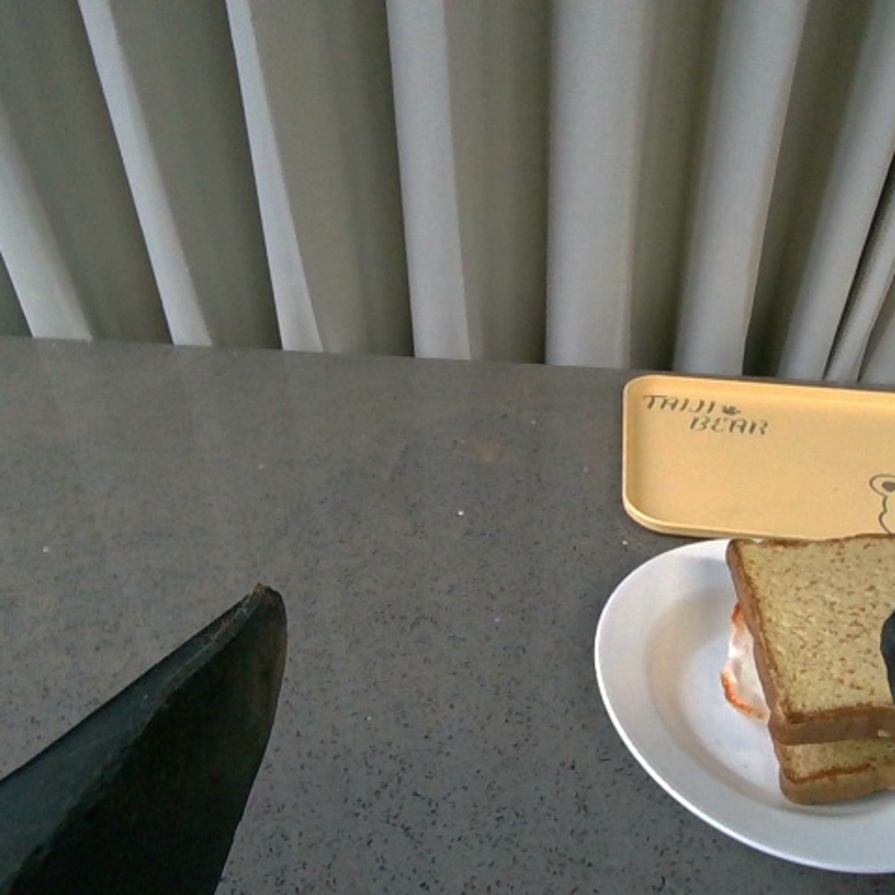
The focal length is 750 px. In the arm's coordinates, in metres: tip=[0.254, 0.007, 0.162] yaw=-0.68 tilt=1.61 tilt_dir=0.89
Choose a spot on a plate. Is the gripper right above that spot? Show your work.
Plate: at (662, 679)
Going straight down, the gripper lands: below the image
Gap right in the image ≈ 0.076 m
Gap up in the image ≈ 0.210 m
Image right, in the arm's axes = (cos(yaw), sin(yaw)) = (cos(-0.68), sin(-0.68)) = (0.778, -0.629)
Image up, in the arm's axes = (-sin(yaw), cos(yaw)) = (0.629, 0.778)
Move = gap right · image right + gap up · image up = 0.076 · (0.778, -0.629) + 0.210 · (0.629, 0.778) = (0.191, 0.116) m
Target = tip + move = (0.254, 0.007) + (0.191, 0.116) = (0.445, 0.123) m
Length of the move = √(0.191² + 0.116²) = 0.223 m
Lined up (within 0.02 m)? 0.223 ≥ 0.02, so no
